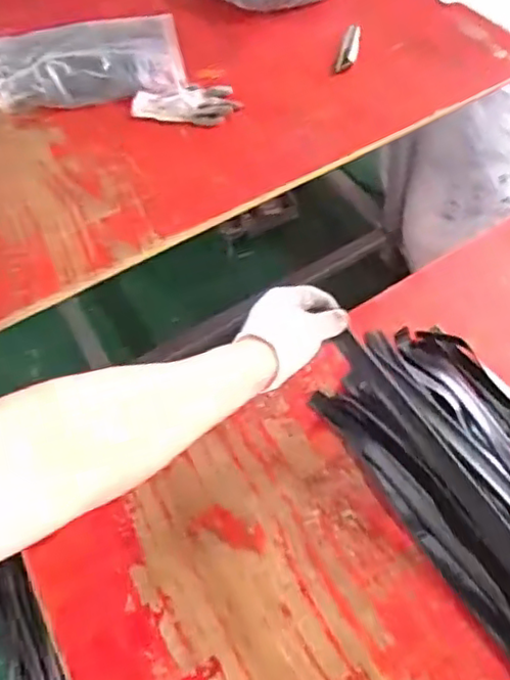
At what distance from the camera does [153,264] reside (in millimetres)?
1919

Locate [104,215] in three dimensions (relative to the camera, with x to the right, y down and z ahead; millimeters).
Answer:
(-240, -208, 1063)

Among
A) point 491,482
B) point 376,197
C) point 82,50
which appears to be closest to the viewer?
point 491,482

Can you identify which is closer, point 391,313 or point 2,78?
point 391,313

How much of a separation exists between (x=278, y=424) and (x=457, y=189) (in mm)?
936

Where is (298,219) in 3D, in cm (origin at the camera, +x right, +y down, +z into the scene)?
(13.3, -36.2, 187.6)

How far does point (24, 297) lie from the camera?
0.986 meters

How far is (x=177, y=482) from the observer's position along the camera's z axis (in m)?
0.810

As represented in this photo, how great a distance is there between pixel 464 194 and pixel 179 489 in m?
1.063

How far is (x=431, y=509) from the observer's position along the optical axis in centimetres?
73.3

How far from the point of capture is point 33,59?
124.9 centimetres

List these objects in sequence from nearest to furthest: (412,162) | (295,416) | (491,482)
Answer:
(491,482), (295,416), (412,162)

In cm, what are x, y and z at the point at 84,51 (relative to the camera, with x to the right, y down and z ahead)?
(-34.2, -58.5, 128.0)

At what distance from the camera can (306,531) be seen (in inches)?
29.88

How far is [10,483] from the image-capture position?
0.463 m

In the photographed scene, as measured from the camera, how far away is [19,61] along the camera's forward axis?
4.131 feet

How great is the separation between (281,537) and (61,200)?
665 mm

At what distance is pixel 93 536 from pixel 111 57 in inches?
36.05

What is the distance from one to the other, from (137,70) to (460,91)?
63.3cm

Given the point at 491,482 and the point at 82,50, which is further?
the point at 82,50

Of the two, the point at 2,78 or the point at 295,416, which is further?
the point at 2,78

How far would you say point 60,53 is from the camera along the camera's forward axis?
49.02 inches

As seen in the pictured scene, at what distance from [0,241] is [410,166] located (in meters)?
0.941
